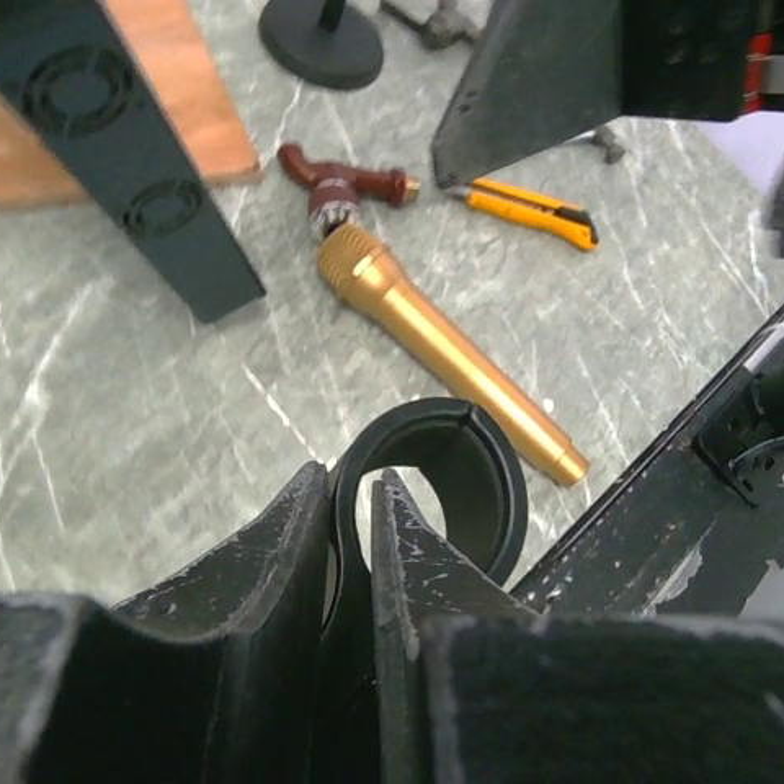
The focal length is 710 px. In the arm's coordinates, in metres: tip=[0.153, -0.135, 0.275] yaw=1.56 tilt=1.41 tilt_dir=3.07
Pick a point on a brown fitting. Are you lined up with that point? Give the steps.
Brown fitting: at (340, 180)
Going straight down, the gripper lands at: (205, 663)
Offset right in the picture ≈ 0.050 m
Offset up in the picture ≈ 0.328 m
Picture right, in the arm's axes = (cos(yaw), sin(yaw)) = (cos(1.56), sin(1.56)) = (0.011, 1.000)
Picture up, in the arm's axes = (-sin(yaw), cos(yaw)) = (-1.000, 0.011)
Move = offset right × picture right + offset up × picture up = 0.050 × (0.011, 1.000) + 0.328 × (-1.000, 0.011) = (-0.327, 0.054) m
Target = tip + move = (0.153, -0.135) + (-0.327, 0.054) = (-0.174, -0.081) m
Distance to move = √((-0.327)² + 0.054²) = 0.331 m
Lined up (within 0.02 m)? 0.331 ≥ 0.02, so no
